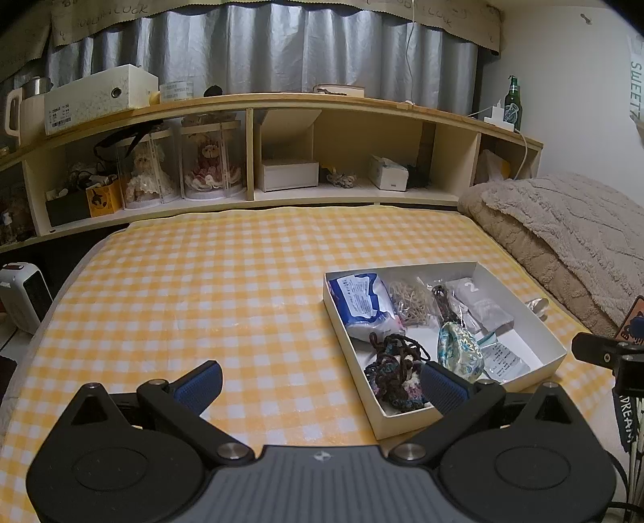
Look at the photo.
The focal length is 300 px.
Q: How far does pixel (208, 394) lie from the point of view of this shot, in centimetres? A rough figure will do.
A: 12cm
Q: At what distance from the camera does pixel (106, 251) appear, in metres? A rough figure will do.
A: 0.54m
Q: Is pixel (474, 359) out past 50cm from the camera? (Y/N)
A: N
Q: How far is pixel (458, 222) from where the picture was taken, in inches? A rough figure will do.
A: 31in
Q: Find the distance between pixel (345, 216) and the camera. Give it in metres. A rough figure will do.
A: 0.74m
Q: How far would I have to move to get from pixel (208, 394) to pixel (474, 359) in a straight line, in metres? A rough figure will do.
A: 0.31m
